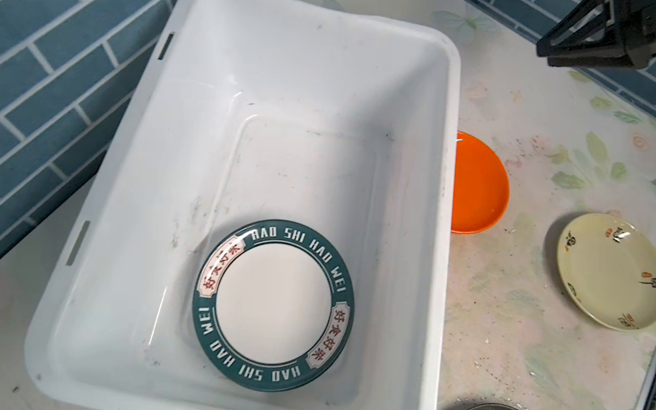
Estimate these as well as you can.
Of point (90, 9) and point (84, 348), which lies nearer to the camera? point (84, 348)
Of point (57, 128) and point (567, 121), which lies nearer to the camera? point (57, 128)
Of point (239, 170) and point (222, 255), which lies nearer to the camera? point (222, 255)
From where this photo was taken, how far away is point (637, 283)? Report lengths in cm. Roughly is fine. around 49 centimetres
